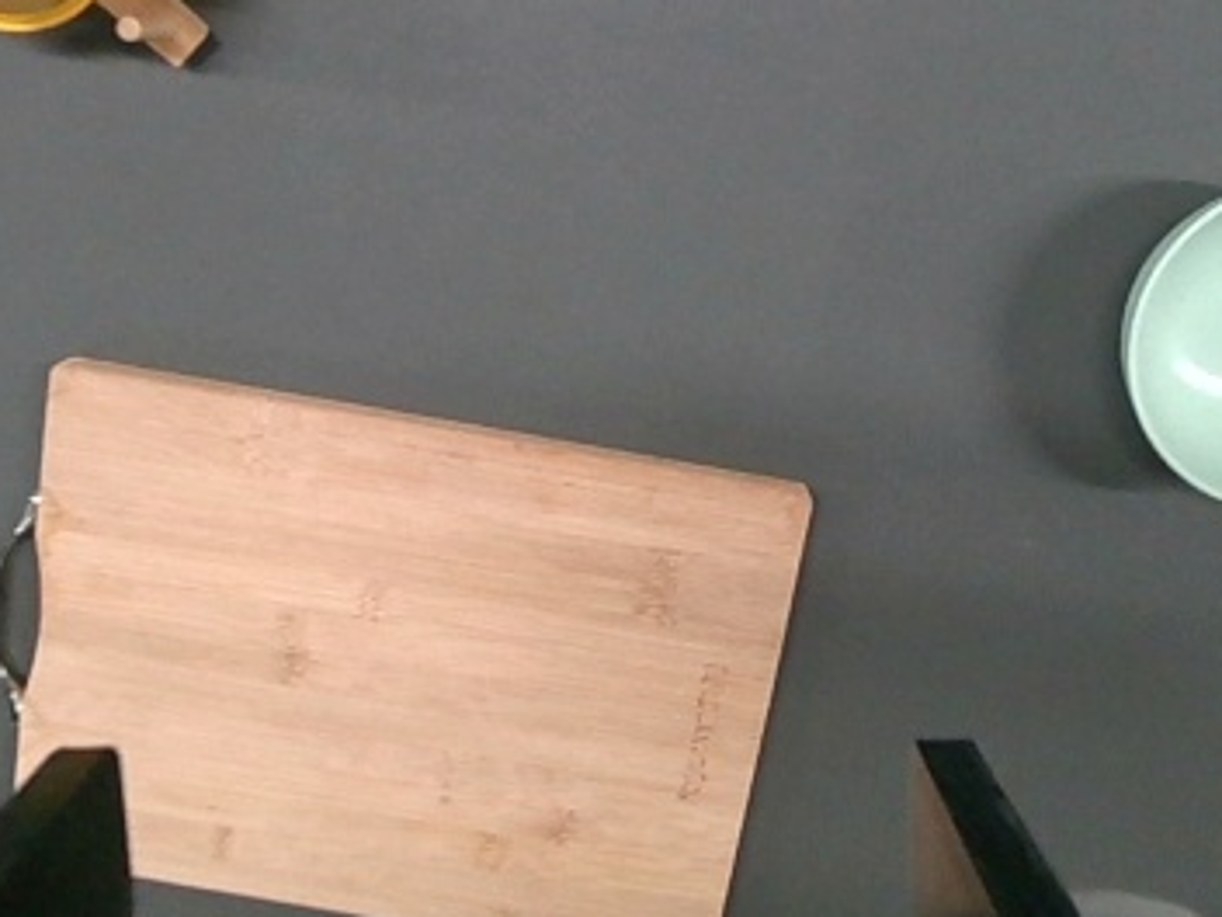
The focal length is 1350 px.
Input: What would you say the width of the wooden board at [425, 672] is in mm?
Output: 327
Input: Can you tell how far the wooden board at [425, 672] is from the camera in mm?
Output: 602
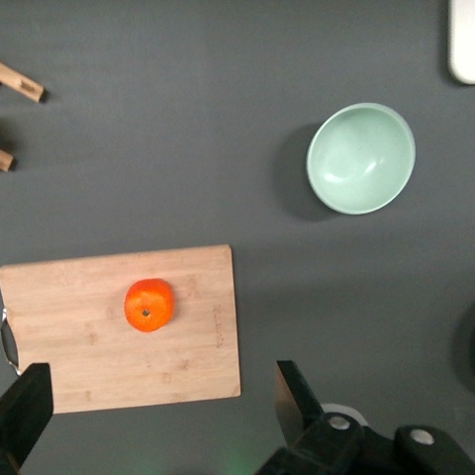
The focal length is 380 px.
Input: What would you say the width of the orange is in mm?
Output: 65
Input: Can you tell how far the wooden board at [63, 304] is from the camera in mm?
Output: 554
